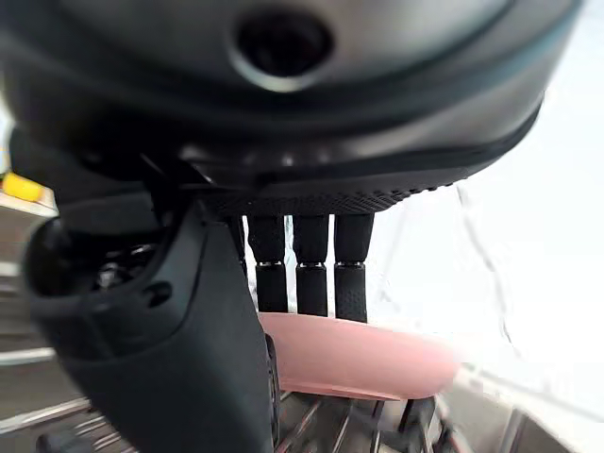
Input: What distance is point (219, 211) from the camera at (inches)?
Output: about 2.8 in
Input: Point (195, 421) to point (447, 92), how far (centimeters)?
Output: about 8.4 cm
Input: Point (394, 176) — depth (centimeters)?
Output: about 6.4 cm
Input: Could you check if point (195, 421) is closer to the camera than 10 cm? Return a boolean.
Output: true
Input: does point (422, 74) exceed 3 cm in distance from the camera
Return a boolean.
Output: true
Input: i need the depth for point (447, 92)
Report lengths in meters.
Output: about 0.048 m
